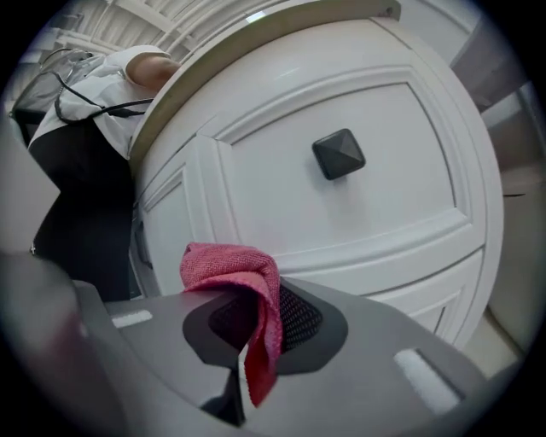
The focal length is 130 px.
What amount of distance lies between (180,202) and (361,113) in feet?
0.784

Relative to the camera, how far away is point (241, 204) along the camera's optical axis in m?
0.127

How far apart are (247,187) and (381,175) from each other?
118 millimetres

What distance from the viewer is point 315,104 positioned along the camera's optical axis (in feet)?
0.300

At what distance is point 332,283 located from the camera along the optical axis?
98 millimetres

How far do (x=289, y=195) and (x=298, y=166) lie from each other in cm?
2.6

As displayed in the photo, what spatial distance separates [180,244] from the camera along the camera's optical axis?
7.00 inches

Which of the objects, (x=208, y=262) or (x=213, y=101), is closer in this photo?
(x=208, y=262)

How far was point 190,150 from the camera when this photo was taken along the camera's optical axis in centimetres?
15.0

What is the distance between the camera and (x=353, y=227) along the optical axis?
9.2 cm

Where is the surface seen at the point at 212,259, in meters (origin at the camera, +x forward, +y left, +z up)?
(0.083, 0.042, -0.033)

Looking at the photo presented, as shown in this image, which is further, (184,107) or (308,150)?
(184,107)

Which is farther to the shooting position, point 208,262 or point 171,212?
point 171,212

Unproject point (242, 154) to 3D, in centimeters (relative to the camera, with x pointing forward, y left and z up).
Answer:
(12.1, 2.9, 5.9)

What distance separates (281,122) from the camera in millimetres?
104

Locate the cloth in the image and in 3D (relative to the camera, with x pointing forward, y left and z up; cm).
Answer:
[235, 265], at (8.4, 2.5, -3.6)

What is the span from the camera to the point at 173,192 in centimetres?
17.3

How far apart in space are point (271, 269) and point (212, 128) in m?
0.171
